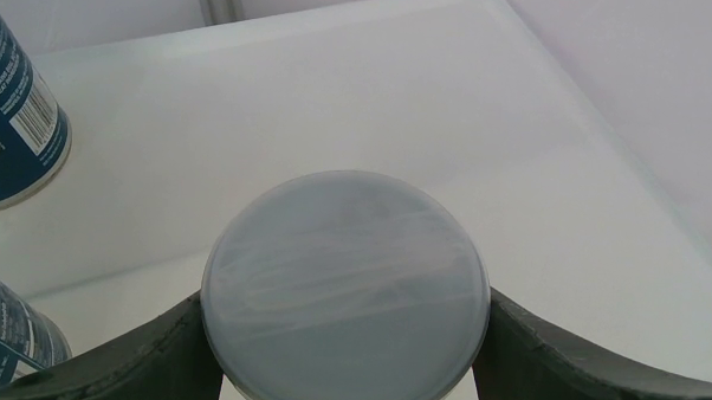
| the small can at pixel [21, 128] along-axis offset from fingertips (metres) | 0.095 |
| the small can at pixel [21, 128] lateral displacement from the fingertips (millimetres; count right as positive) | -153 |
